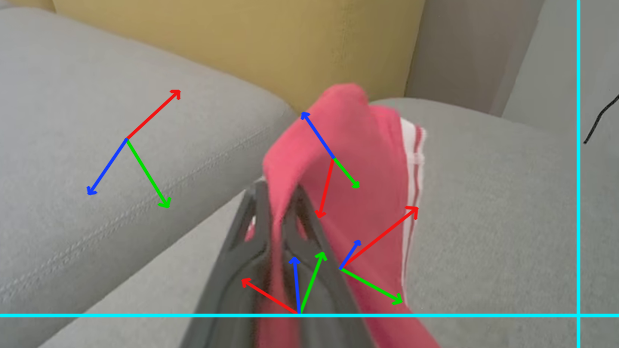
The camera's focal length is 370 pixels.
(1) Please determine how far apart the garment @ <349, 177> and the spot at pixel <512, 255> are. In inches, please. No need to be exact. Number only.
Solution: 10
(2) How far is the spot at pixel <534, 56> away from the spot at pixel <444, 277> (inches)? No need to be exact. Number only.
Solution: 34
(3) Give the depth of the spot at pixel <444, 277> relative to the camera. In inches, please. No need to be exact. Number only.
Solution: 12
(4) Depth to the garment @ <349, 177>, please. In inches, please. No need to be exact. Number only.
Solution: 5
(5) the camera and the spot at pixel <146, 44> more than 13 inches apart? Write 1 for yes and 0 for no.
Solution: 1
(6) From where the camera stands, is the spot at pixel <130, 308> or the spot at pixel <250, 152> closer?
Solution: spot at pixel <130, 308>
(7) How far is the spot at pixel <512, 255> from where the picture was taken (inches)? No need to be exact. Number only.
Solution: 13
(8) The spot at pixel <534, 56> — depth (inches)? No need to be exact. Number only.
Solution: 37
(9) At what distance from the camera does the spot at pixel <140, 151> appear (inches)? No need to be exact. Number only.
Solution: 18
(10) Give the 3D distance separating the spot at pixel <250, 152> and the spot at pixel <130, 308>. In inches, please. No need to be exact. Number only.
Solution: 12
